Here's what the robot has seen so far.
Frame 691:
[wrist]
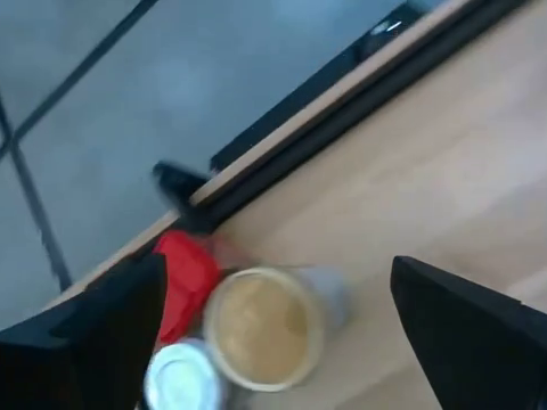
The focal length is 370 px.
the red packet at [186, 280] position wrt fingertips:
left by 1.6 in, down by 2.5 in, forward by 4.0 in
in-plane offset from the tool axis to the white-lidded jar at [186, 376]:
left by 1.4 in, down by 3.6 in
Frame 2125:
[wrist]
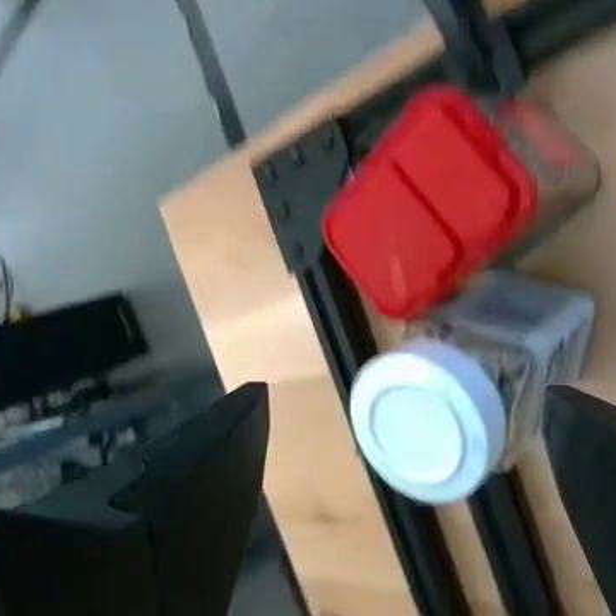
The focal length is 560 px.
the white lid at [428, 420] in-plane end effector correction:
right by 0.6 in, down by 0.9 in
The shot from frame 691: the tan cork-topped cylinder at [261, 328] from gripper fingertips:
3.1 in
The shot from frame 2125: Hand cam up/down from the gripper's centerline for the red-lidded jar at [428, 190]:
up
